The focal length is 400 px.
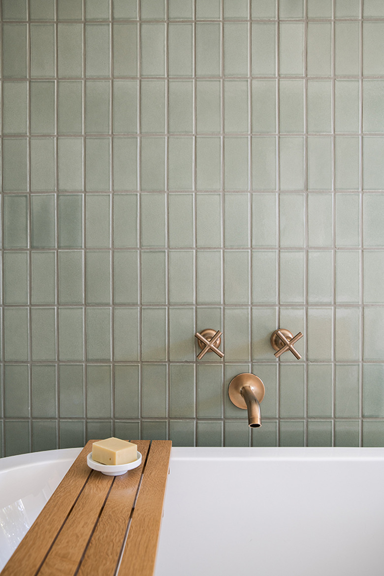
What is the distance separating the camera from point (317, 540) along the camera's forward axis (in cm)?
111

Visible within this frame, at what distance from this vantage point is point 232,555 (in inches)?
43.5

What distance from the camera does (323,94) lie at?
126 cm

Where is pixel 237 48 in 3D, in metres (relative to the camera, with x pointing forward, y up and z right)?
(1.25, 0.75, 0.14)

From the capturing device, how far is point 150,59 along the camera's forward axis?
126 cm

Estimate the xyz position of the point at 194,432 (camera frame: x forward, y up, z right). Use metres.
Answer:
(1.28, -0.46, 0.01)

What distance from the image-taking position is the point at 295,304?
128 centimetres

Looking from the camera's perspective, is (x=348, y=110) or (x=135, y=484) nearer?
(x=135, y=484)

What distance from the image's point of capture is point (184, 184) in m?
1.27

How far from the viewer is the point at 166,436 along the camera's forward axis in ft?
4.19

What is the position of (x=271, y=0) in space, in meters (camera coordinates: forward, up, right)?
(1.25, 0.89, 0.25)

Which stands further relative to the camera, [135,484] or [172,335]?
[172,335]

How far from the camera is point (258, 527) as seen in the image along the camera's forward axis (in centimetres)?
112

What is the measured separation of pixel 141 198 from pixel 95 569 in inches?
37.9

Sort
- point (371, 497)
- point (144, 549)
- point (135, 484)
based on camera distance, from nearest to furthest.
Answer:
point (144, 549)
point (135, 484)
point (371, 497)

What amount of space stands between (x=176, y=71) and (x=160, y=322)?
31.2 inches

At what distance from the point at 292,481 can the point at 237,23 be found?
138cm

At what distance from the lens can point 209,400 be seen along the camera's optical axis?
1275 millimetres

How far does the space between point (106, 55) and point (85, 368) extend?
0.99m

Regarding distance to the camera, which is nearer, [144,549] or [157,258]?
[144,549]

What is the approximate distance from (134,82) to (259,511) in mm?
1334

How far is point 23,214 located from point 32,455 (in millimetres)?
728

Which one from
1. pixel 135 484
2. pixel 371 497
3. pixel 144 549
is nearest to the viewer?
pixel 144 549
